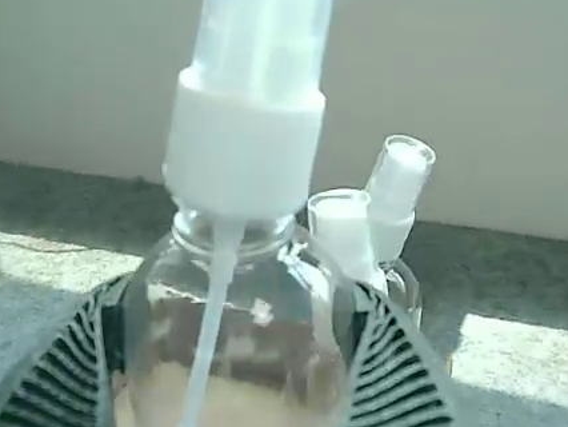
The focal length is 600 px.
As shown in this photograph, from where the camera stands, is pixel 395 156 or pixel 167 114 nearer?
pixel 395 156

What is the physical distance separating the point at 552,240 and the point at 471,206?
0.06 metres

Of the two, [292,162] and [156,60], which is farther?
[156,60]

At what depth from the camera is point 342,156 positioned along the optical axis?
45.1 centimetres

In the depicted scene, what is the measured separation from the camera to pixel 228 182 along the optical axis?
0.09 metres

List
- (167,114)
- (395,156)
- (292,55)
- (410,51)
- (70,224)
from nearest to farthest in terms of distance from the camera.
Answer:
(292,55), (395,156), (410,51), (70,224), (167,114)

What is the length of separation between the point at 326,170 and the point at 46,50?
0.24 m

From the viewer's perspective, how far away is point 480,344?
33.7 cm

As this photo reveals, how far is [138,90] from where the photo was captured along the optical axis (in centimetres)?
46.9

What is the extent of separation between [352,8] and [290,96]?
0.34 metres

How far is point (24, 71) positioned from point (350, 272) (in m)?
0.42

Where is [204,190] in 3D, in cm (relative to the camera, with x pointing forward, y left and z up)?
(9.0, 1.2, 0.4)

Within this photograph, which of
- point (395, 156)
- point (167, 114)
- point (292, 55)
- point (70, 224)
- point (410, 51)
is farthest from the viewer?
point (167, 114)

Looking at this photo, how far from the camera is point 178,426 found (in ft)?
0.35

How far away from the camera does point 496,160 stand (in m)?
0.42

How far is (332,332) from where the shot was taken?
10.8 cm

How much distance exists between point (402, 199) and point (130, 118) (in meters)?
0.33

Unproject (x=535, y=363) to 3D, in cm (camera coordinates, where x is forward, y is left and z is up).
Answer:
(32.6, -13.1, -7.8)

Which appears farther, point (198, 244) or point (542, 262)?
point (542, 262)

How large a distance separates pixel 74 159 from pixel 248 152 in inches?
18.30

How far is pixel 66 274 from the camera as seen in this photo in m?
0.38

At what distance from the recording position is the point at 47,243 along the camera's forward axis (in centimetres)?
41.4

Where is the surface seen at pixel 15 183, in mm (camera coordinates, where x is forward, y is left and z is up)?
(496, 225, 25)
